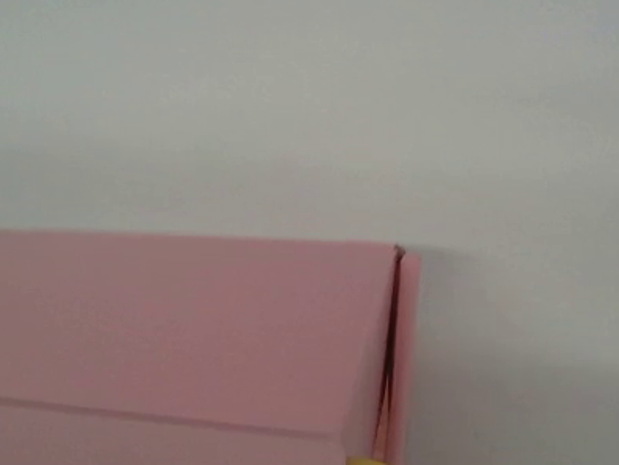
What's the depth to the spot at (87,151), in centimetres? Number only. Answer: 28.6
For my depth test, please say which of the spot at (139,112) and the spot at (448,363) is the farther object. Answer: spot at (139,112)
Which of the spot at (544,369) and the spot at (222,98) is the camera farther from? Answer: spot at (222,98)
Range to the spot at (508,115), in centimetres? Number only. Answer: 26.3
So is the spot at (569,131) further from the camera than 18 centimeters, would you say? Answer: yes
